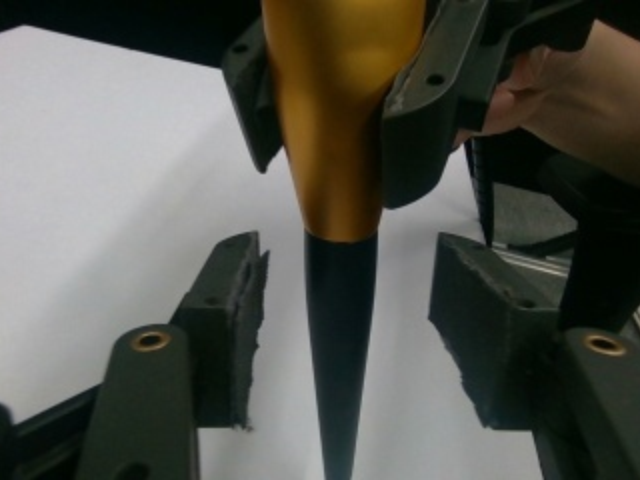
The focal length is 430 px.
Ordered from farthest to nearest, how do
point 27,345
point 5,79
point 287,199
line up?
1. point 5,79
2. point 287,199
3. point 27,345

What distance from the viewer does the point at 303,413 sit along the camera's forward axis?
0.188 metres

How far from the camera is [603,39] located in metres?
0.231

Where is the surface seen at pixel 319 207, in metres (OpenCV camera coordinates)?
(0.000, -0.007, 0.088)

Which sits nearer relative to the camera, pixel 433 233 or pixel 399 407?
pixel 399 407

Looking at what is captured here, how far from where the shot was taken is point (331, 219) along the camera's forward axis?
0.089 meters

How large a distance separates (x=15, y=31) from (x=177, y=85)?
0.209m

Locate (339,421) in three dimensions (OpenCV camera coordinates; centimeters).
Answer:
(0.5, 4.4, 10.6)

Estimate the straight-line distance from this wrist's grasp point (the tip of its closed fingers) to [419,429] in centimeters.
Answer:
11.7

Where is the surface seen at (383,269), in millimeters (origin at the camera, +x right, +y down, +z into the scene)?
(39, 18, 270)

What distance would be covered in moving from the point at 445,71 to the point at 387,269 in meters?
0.210

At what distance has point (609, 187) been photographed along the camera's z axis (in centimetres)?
33.5

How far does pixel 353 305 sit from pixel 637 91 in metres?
0.245

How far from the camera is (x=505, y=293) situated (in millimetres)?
78

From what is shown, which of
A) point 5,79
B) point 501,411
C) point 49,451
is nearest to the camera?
point 49,451

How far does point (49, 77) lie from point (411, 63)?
437 millimetres

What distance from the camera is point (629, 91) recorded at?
25.0cm

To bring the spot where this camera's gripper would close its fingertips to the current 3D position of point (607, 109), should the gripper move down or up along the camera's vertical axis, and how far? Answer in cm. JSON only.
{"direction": "up", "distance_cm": 8.3}

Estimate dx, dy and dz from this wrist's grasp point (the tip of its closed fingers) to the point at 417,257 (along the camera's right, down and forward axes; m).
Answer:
(0.056, 0.005, 0.173)

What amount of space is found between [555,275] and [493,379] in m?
1.488

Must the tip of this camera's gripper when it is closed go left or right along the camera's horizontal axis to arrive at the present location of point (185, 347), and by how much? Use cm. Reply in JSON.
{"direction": "left", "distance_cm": 2.8}

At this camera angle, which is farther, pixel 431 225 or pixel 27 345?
pixel 431 225

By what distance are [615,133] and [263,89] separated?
0.268m

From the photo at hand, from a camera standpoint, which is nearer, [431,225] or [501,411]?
[501,411]

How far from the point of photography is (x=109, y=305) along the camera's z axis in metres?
0.213

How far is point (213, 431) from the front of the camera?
175 millimetres

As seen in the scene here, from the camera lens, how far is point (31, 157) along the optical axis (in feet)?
0.968
